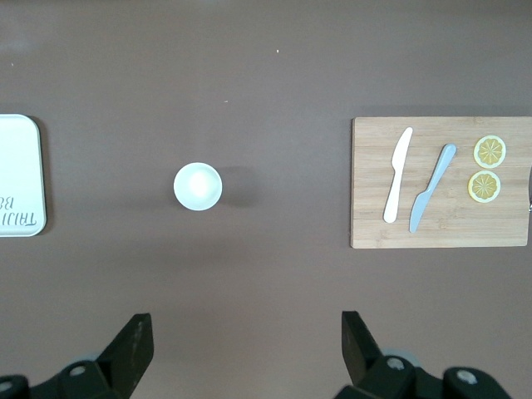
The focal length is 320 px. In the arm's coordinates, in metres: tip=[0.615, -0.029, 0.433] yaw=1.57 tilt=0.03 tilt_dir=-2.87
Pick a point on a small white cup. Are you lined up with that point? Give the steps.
Small white cup: pixel (198, 182)
Where the gripper would land: (262, 213)
Offset right in the picture ≈ -0.099 m
Offset up in the picture ≈ 0.062 m
Picture right, in the arm's axes = (cos(yaw), sin(yaw)) = (cos(1.57), sin(1.57)) = (0.001, 1.000)
Picture up, in the arm's axes = (-sin(yaw), cos(yaw)) = (-1.000, 0.001)
Move = offset right × picture right + offset up × picture up = -0.099 × (0.001, 1.000) + 0.062 × (-1.000, 0.001) = (-0.062, -0.099) m
Target = tip + move = (0.615, -0.029) + (-0.062, -0.099) = (0.553, -0.128) m
Distance to move = √((-0.062)² + (-0.099)²) = 0.117 m
Lined up (within 0.02 m)? 0.117 ≥ 0.02, so no
